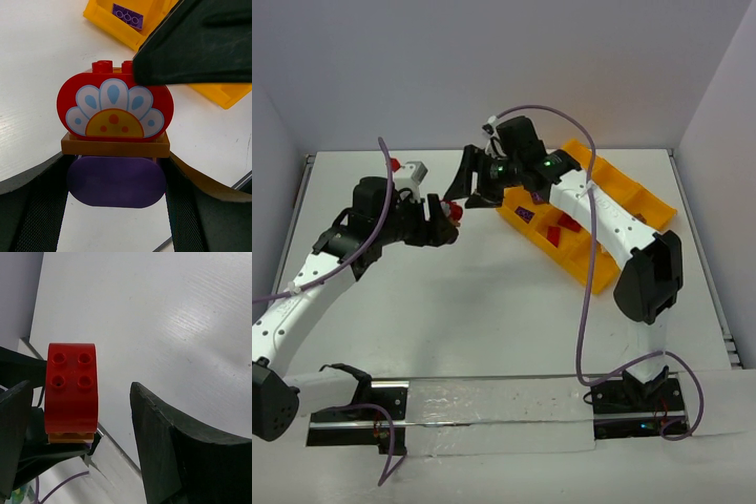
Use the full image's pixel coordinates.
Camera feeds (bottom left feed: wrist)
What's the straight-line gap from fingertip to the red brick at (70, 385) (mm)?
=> 14
